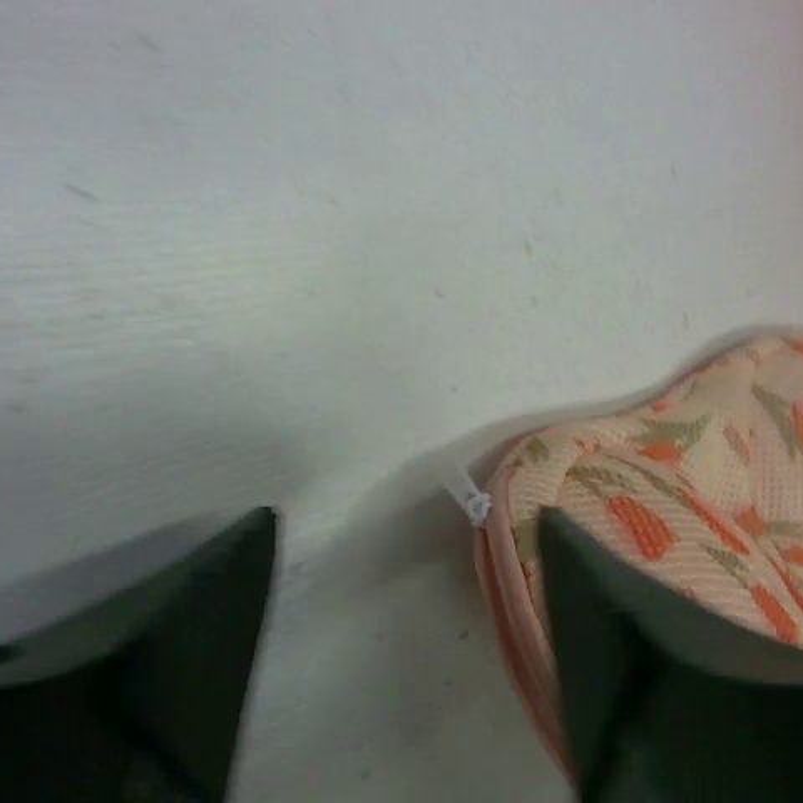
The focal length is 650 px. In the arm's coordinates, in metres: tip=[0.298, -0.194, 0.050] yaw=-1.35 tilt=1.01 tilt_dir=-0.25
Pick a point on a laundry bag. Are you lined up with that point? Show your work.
Laundry bag: pixel (778, 489)
Where the gripper would land if lowered vertically: (333, 495)
Offset right in the image: about 0.170 m
Offset up in the image: about -0.006 m
Image right, in the arm's axes = (cos(yaw), sin(yaw)) = (cos(-1.35), sin(-1.35)) = (0.219, -0.976)
Image up, in the arm's axes = (-sin(yaw), cos(yaw)) = (0.976, 0.219)
Move = offset right * image right + offset up * image up = 0.170 * (0.219, -0.976) + (-0.006) * (0.976, 0.219) = (0.031, -0.167) m
New position = tip + move = (0.298, -0.194) + (0.031, -0.167) = (0.329, -0.361) m
Distance to move = sqrt(0.031^2 + (-0.167)^2) = 0.170 m
Lined up (within 0.02 m)? 0.170 >= 0.02, so no
